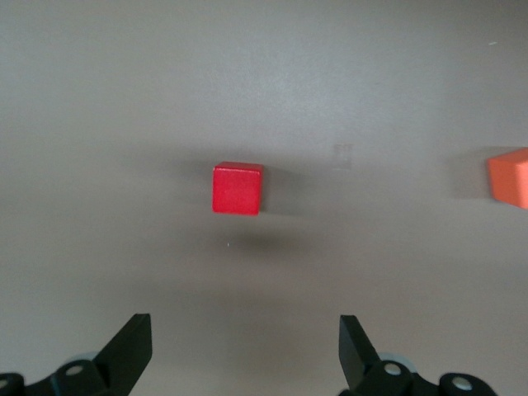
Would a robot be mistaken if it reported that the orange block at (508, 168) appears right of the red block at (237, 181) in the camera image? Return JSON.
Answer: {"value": "no"}
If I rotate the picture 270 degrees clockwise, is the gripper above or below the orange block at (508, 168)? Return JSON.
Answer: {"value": "below"}
